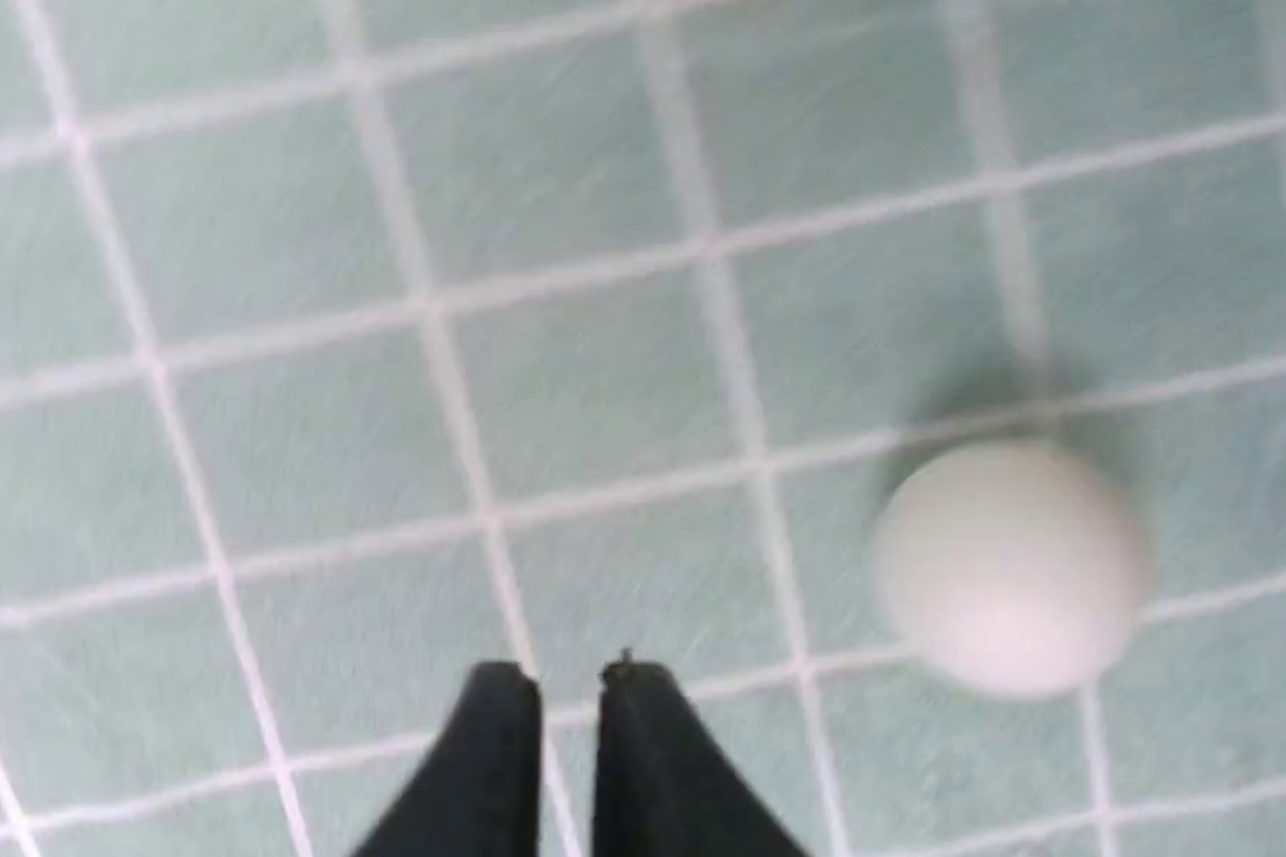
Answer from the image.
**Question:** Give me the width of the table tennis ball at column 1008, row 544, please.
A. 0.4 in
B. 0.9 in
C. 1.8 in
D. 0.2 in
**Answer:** C

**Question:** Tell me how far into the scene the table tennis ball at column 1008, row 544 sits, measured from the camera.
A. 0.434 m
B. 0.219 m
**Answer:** B

